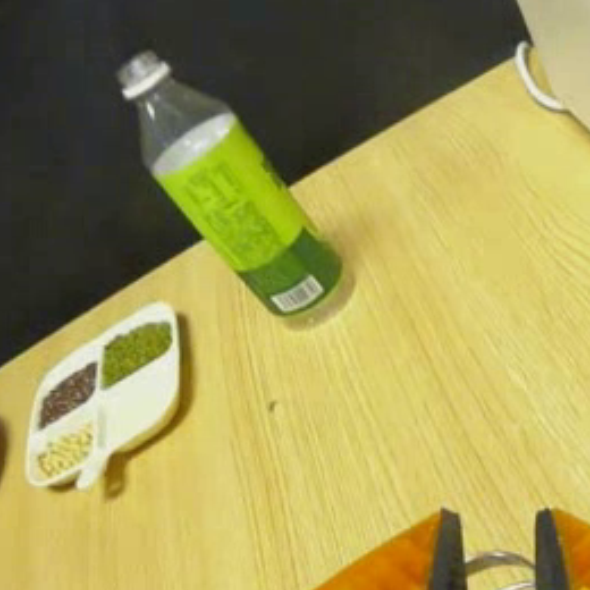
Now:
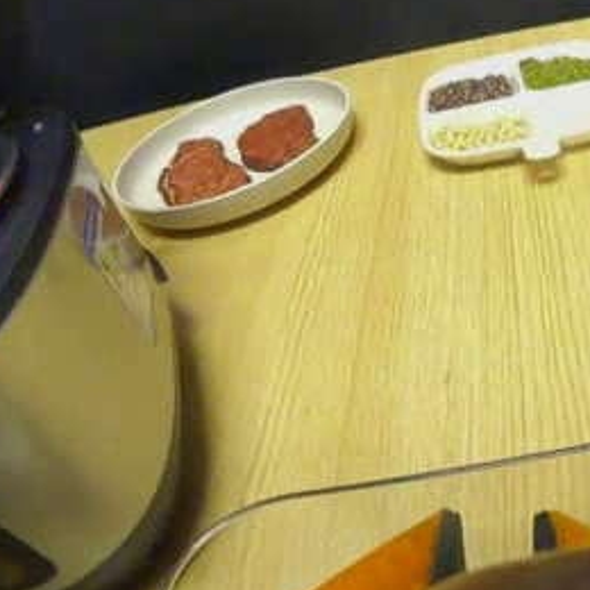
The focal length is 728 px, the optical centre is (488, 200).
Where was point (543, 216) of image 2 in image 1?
[108, 537]
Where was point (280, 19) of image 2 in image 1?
out of view
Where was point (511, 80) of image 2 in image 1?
[95, 373]
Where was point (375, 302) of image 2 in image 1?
out of view
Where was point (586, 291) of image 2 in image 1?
out of view
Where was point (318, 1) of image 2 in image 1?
out of view
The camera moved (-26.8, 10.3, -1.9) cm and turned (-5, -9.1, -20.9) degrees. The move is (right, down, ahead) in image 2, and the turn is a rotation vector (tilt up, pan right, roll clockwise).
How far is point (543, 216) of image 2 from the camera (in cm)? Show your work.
Same point in image 1: (108, 537)
Lens distortion: too large to triangulate
Depth by eye ≈ 42.9 cm
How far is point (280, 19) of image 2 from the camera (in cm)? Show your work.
Same point in image 1: out of view, so can't triangulate
Depth by eye ≈ 71.2 cm
